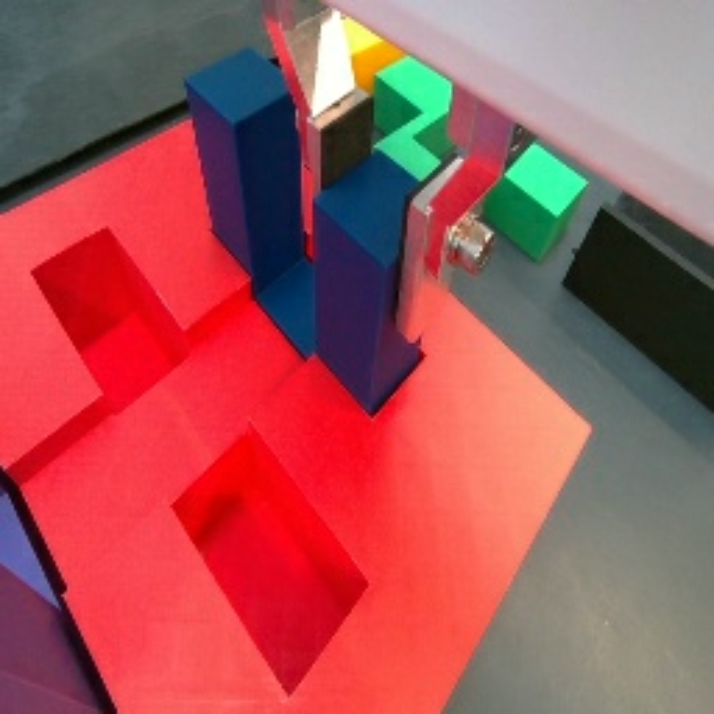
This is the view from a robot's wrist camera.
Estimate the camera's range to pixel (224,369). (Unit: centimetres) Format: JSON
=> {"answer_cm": 18}
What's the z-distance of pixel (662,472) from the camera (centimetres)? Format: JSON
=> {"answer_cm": 23}
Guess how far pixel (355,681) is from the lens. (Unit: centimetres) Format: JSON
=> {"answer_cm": 12}
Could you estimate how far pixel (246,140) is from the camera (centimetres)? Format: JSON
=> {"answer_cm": 16}
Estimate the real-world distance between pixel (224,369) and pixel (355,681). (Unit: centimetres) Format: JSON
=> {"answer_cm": 10}
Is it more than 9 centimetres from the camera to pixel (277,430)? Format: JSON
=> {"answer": true}
